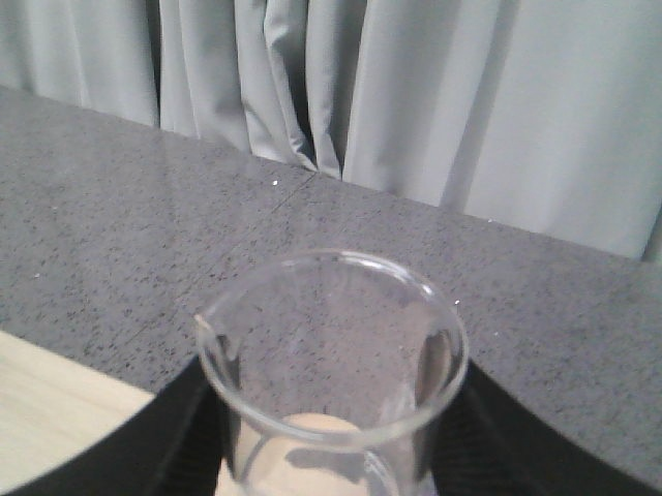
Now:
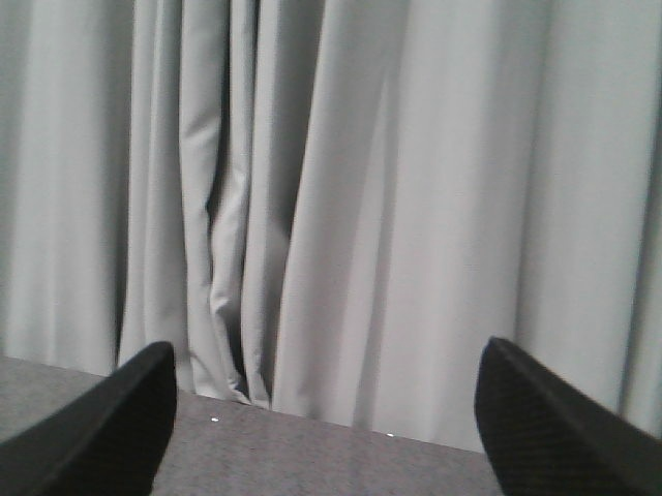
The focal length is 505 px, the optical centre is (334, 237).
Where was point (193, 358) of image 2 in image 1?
[248, 111]
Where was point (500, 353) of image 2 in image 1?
on the gripper
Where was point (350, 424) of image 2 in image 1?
[439, 204]
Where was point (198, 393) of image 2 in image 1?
[255, 153]
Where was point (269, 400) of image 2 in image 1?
[340, 168]
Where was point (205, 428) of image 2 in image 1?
[264, 191]
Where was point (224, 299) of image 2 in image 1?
[284, 27]
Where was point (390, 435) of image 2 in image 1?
[490, 221]
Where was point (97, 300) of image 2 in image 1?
[127, 25]
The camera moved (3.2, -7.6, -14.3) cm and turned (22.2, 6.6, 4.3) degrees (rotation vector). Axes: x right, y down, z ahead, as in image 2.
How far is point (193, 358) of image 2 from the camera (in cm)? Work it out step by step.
Same point in image 1: (248, 111)
Lens distortion: small
Without the rotation = (248, 111) rotated by (-22.2, -6.6, -4.3) degrees = (186, 318)
Shift in y = 318 - 358 = -40 px
Pixels from centre = 318 - 237 = 81 px
Depth = (focal length * move down - pixels from centre * move ahead) / shift = (505 * (-7.6) - 81 * (-14.3)) / (-40) = (-3838 - (-1158.3)) / (-40) = -2679.7 / (-40) = 67.0 cm
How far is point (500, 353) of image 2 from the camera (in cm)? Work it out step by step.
Same point in image 1: it moves with the camera, so can't triangulate
Estimated depth ≈ 10.4 cm
